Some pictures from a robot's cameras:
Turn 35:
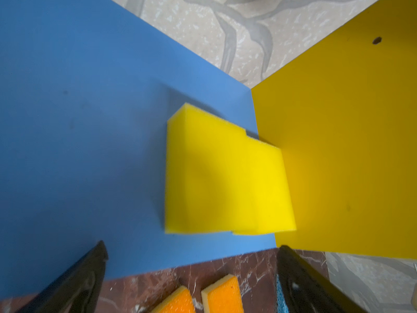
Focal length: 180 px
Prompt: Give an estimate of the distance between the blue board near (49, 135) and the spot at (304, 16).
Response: around 0.360 m

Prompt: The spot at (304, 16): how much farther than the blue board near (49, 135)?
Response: around 0.194 m

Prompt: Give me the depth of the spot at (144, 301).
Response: around 0.227 m

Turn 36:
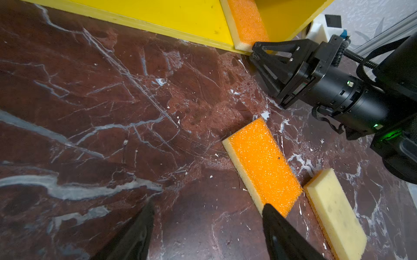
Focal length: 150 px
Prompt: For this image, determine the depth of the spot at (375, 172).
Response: around 0.373 m

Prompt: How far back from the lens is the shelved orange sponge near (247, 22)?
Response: around 0.246 m

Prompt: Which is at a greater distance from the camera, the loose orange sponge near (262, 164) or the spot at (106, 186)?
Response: the loose orange sponge near (262, 164)

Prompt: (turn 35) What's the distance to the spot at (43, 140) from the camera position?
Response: around 0.089 m

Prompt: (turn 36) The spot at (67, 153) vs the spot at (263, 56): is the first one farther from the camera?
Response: no

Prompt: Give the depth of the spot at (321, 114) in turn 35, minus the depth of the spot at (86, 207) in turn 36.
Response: 0.076 m

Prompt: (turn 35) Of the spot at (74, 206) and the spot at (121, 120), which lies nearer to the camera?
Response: the spot at (74, 206)

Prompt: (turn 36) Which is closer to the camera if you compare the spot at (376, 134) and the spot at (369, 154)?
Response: the spot at (376, 134)

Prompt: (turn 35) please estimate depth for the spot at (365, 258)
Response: around 0.612 m

